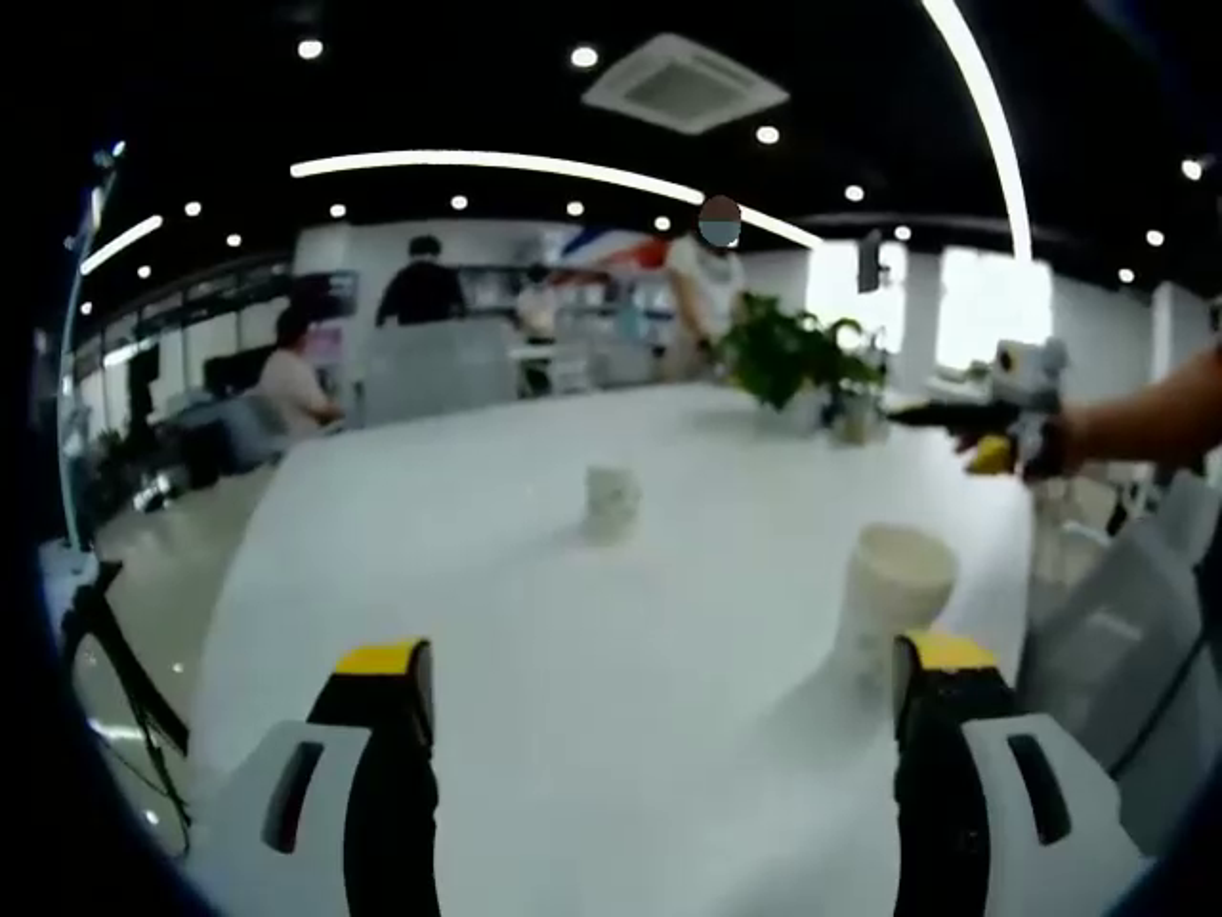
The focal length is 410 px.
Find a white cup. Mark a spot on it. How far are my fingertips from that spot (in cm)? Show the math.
Where the fingertips would meet: at (644, 627), depth: about 12.4 cm
White cup: at (613, 491), depth: about 41.2 cm
Ahead = object depth - fingertip depth = 41.2 - 12.4 = 28.8 cm
Right of the fingertips: about -3.7 cm
Down from the fingertips: about -2.8 cm
Straight-line distance = sqrt(ahead^2 + right^2 + down^2) = sqrt(28.8^2 + (-3.7)^2 + (-2.8)^2) = 29.2 cm
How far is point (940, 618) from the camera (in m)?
0.291
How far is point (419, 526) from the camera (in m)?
0.436
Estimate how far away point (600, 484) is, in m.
0.412
